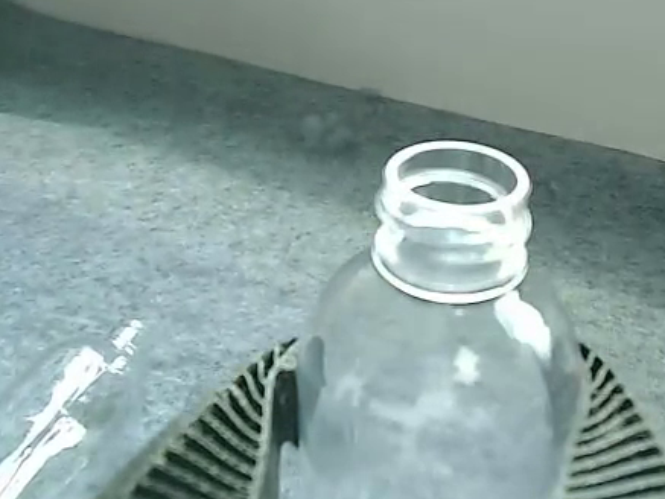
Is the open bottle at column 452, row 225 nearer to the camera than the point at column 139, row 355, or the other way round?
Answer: I'd say the open bottle at column 452, row 225.
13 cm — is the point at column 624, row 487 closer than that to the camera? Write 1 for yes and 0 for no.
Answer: 1
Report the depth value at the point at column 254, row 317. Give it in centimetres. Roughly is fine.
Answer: Maybe 32 cm.
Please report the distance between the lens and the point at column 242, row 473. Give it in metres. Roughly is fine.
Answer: About 0.09 m from the camera.
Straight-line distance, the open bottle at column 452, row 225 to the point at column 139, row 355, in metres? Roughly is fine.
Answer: Just about 0.24 m.
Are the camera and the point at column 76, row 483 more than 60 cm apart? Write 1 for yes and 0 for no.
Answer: 0
